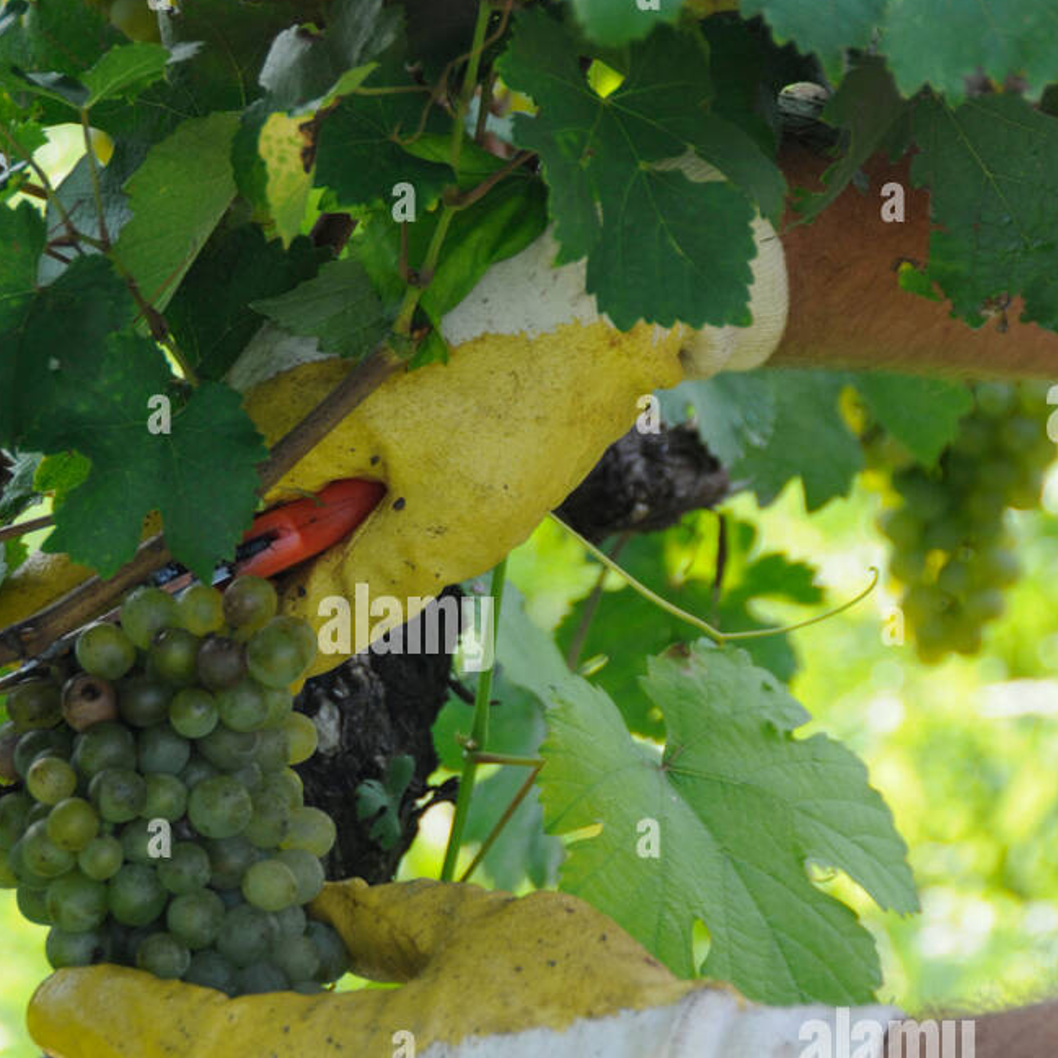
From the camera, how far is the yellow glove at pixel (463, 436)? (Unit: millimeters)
Approximately 776 mm.
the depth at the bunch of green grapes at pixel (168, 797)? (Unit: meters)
Somewhere near 0.708 m.
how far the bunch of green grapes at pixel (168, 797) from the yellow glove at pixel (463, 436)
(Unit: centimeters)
They're about 14.1 cm apart.
